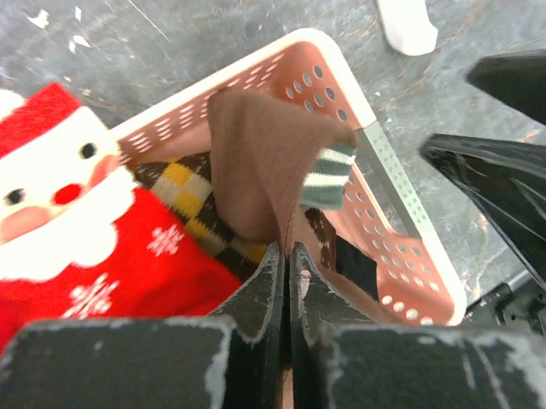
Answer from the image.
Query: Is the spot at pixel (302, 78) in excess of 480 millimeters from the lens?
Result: no
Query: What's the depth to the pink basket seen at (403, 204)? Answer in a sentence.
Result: The pink basket seen at (403, 204) has a depth from the camera of 22.1 centimeters.
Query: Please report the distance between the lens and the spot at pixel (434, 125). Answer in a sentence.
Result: Relative to the camera, the spot at pixel (434, 125) sits at a depth of 32.2 centimeters.
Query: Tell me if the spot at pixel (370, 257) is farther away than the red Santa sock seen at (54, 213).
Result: yes
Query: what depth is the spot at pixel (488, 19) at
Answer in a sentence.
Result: Relative to the camera, the spot at pixel (488, 19) sits at a depth of 33.3 centimeters.
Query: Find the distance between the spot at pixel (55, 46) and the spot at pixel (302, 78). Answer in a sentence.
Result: From the spot at pixel (55, 46) to the spot at pixel (302, 78) it is 16.1 centimeters.
